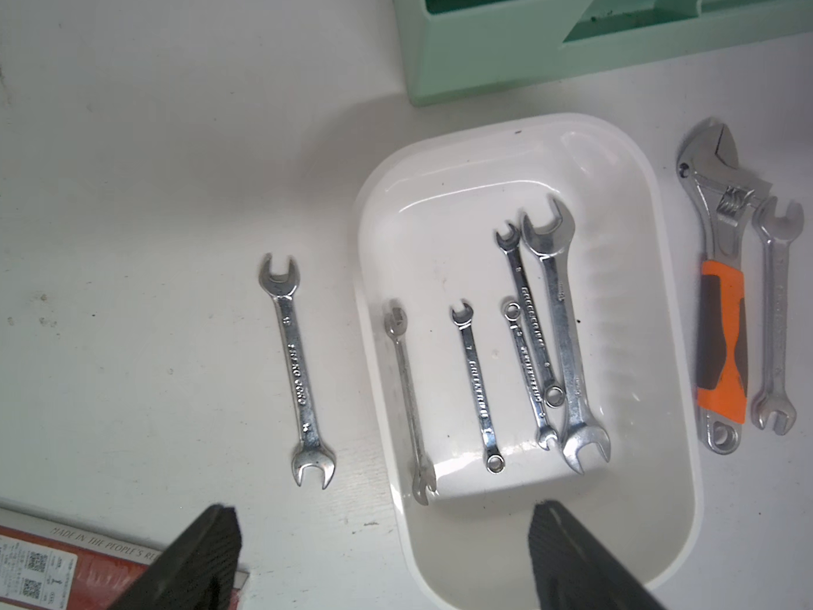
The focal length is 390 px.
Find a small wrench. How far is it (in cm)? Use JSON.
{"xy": [780, 229], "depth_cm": 26.6}
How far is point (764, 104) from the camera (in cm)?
26.4
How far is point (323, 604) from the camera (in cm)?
28.0
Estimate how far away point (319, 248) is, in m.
0.267
